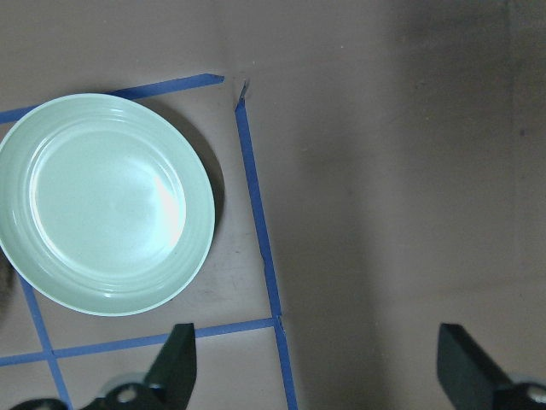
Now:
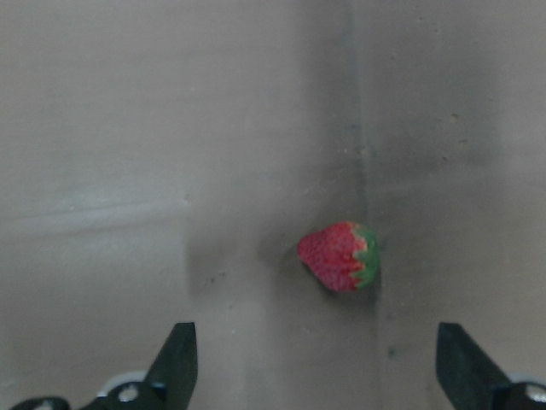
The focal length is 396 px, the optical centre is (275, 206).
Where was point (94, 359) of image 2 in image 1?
[377, 102]
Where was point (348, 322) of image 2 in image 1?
[495, 87]
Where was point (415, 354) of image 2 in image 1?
[528, 105]
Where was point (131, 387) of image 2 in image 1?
on the gripper
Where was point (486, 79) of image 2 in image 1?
out of view
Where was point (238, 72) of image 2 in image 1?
out of view
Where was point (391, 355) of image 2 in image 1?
[516, 105]
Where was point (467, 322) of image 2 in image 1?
out of view
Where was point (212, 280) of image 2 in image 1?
[431, 65]
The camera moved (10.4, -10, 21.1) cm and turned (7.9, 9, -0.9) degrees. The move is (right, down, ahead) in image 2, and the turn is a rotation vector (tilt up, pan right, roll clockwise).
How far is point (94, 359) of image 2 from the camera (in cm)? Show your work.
In image 1: (377, 102)
Lens distortion: small
With the camera's turn undone = (377, 102) rotated by (-7.9, -9, 0.9) degrees = (312, 162)
Shift in x = 312 - 94 = 218 px
Pixels from centre = 312 - 275 = 37 px
Depth = (focal length * move right - pixels from centre * move ahead) / shift = (396 * 10.4 - 37 * 21.1) / 218 = (4118.4 - 780.7) / 218 = 3337.7 / 218 = 15.3 cm
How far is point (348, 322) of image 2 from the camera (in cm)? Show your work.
In image 1: (495, 87)
Lens distortion: small
With the camera's turn undone = (495, 87) rotated by (-7.9, -9, 0.9) degrees = (416, 153)
Shift in y = 153 - 322 = -169 px
Pixels from centre = 153 - 206 = -53 px
Depth = (focal length * move down - pixels from centre * move ahead) / shift = (396 * (-10) - (-53) * 21.1) / (-169) = (-3960 - (-1118.3)) / (-169) = -2841.7 / (-169) = 16.8 cm
